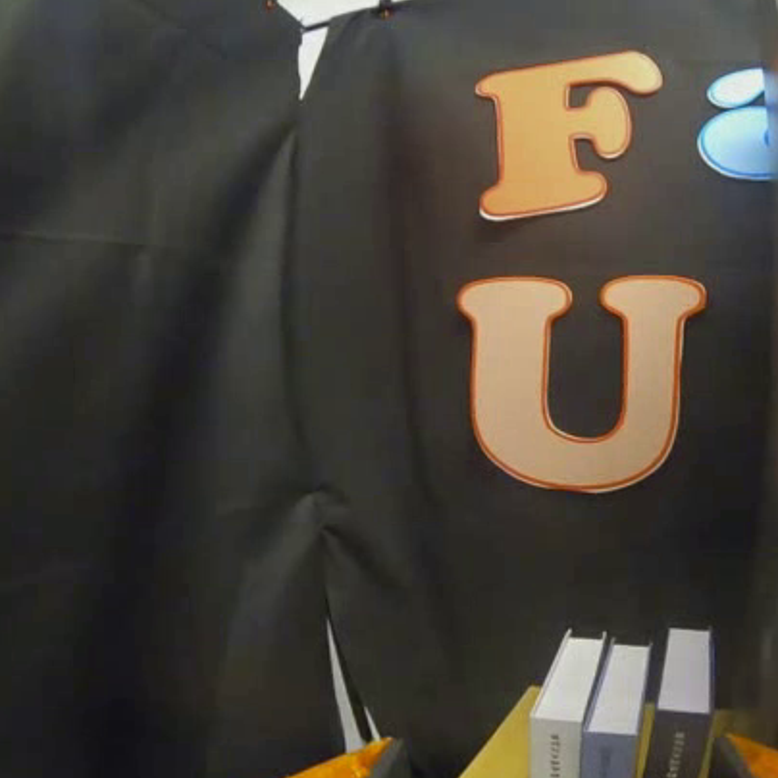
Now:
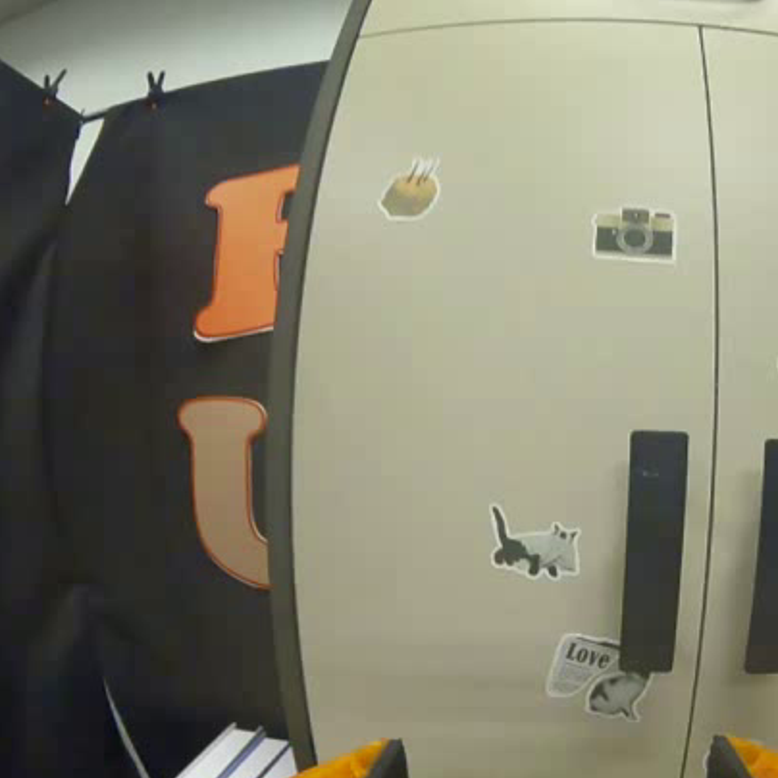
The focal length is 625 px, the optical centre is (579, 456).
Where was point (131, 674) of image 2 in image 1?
[364, 597]
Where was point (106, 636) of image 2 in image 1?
[337, 554]
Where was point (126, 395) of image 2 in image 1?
[379, 283]
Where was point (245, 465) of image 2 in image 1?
[544, 348]
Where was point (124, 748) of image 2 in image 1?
[334, 686]
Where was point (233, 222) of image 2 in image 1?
[514, 110]
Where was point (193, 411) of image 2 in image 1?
[478, 292]
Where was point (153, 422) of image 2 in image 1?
[412, 312]
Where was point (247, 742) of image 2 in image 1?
[590, 650]
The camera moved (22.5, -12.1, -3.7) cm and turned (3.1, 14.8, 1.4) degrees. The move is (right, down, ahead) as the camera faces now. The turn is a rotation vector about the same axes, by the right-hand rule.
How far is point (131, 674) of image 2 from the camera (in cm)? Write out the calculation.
In image 1: (364, 597)
Lens distortion: too large to triangulate
Estimated depth ≈ 79.9 cm
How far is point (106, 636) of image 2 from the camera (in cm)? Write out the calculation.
In image 1: (337, 554)
Lens distortion: too large to triangulate
Estimated depth ≈ 77.1 cm
